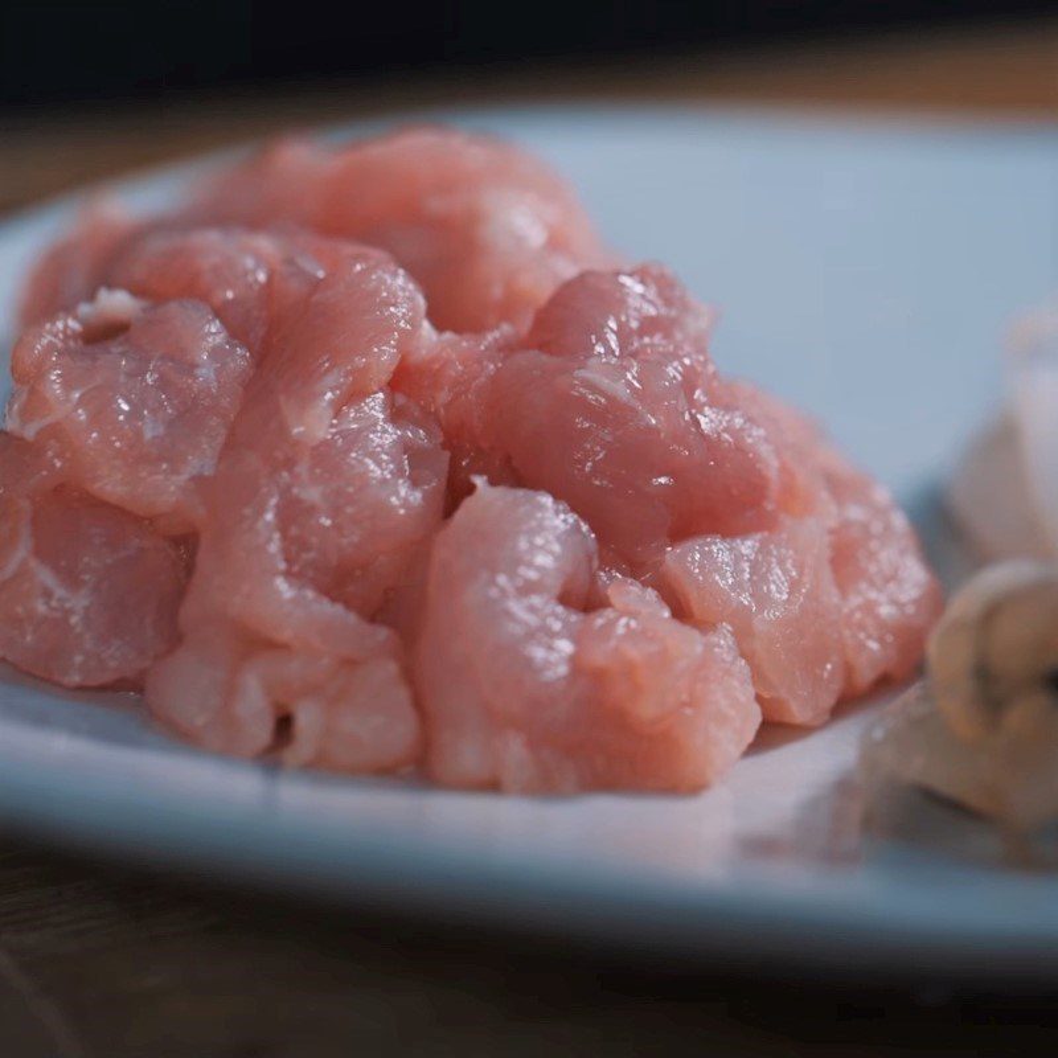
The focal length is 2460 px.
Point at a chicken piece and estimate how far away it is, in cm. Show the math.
Pixel: (564, 665)
Edge pixels: (429, 575), (725, 769)
Size in pixels = √((725 − 429)² + (769 − 575)²) = 354 px
True size ≈ 3.8 cm
Distance from the camera = focal length × true size / size in pixels = 2460 × 3.8 / 354 = 26.4 cm
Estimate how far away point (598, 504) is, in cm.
28.1
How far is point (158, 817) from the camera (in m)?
0.233
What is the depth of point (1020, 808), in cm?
24.7
